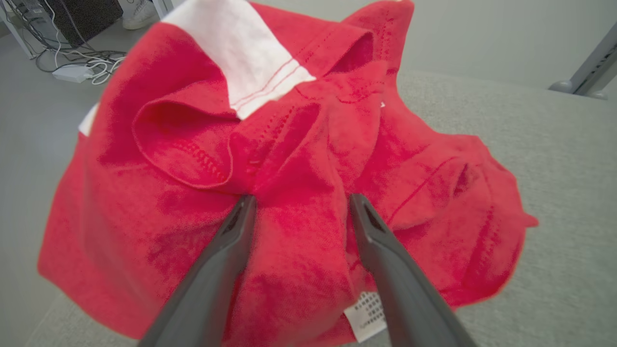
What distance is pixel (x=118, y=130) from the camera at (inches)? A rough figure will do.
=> It's 4in away.
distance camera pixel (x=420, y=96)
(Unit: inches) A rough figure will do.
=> Roughly 9in from the viewpoint.
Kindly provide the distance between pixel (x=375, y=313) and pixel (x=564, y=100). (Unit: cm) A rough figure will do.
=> I'd say 31cm.
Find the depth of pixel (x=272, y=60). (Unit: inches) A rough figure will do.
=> 5in or so.
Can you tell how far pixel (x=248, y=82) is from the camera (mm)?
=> It's about 116mm away.
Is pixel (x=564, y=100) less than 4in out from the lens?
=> no
